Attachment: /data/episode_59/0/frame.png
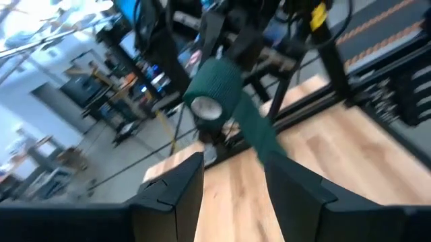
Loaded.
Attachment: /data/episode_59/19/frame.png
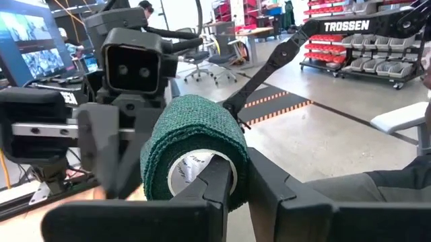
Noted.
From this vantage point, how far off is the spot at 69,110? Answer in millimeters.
194 mm.
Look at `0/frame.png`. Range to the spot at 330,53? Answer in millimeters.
492 mm.
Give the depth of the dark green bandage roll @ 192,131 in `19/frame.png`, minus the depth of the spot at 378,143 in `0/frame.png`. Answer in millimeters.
-333 mm.
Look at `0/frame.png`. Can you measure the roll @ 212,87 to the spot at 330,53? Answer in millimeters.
413 mm.
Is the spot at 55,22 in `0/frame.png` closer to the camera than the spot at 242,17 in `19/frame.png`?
Yes.
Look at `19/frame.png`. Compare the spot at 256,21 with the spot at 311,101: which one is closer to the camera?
The spot at 311,101.
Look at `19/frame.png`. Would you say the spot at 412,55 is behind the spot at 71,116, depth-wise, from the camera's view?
Yes.
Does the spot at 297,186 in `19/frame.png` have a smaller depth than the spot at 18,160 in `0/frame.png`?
Yes.
